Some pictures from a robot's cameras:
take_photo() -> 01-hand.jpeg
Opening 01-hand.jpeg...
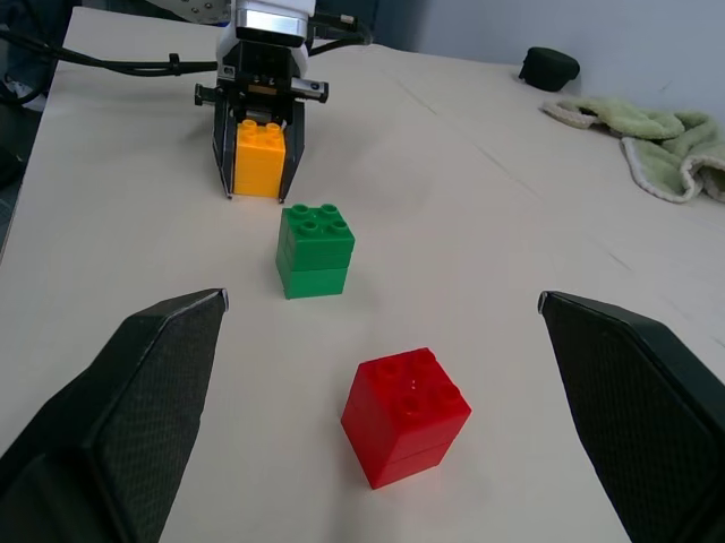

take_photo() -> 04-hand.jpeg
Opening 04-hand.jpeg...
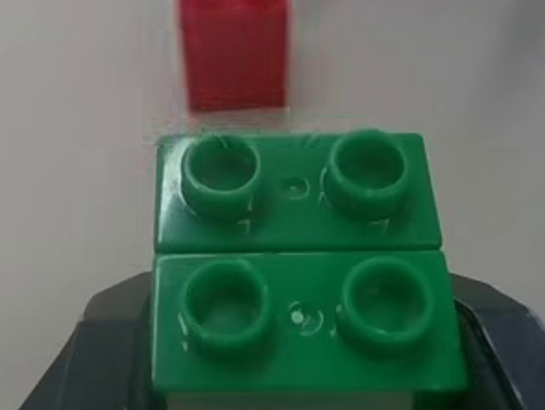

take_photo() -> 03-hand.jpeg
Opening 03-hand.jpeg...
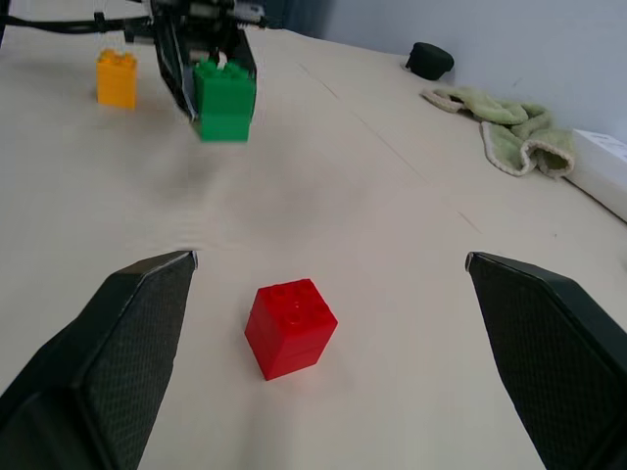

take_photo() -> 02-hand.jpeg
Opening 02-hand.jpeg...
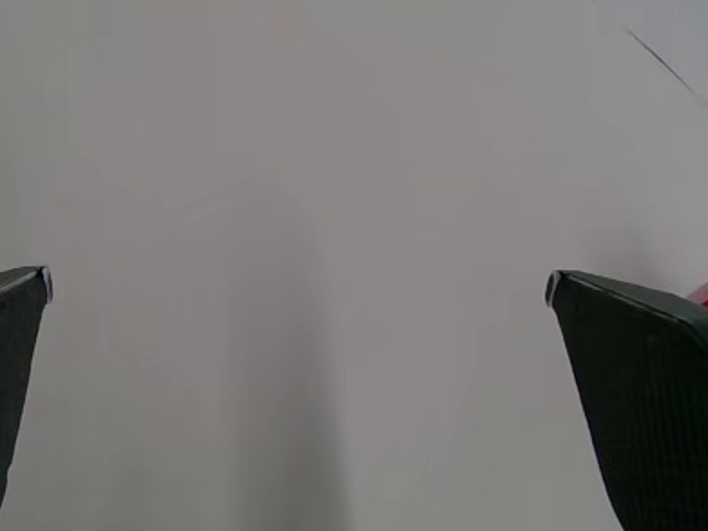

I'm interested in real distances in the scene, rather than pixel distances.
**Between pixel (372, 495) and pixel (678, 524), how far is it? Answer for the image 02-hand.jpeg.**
74 mm

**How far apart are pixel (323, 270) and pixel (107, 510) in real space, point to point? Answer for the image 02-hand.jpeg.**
76 mm

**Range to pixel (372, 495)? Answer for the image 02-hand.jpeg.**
142 mm

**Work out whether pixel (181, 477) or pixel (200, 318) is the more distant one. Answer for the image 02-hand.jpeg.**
Pixel (200, 318)

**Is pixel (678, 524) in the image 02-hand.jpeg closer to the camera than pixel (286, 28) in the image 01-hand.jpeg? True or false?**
True

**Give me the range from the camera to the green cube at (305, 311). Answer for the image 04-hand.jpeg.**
76 mm

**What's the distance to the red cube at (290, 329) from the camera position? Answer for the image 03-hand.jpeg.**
173 mm

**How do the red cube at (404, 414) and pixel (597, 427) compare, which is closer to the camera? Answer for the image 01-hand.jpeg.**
Pixel (597, 427)

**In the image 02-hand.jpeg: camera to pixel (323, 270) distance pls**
170 mm

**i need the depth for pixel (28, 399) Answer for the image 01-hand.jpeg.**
162 mm

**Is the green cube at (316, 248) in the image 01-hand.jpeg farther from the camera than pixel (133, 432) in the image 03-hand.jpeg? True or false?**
True

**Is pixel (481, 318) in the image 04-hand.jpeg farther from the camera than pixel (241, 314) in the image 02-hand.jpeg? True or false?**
False

